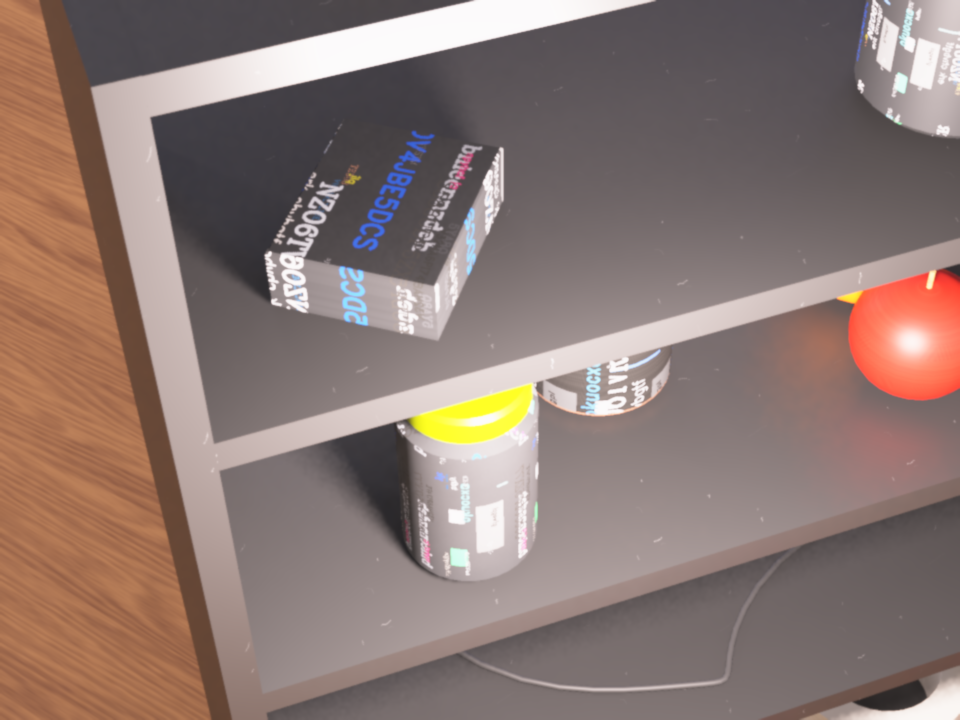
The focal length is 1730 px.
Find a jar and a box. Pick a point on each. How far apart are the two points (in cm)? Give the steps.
Jar: pixel (470, 484), depth ~ 71.8 cm
Box: pixel (387, 228), depth ~ 65.2 cm
Offset across the image ~ 10.6 cm
Depth offset = 71.8 - 65.2 = 6.6 cm
Distance = sqrt(offset across the image**2 + depth offset**2) = sqrt(10.6**2 + 6.6**2) = 12.5 cm
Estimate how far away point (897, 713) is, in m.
1.042
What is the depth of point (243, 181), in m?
0.716
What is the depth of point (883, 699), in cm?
110.4
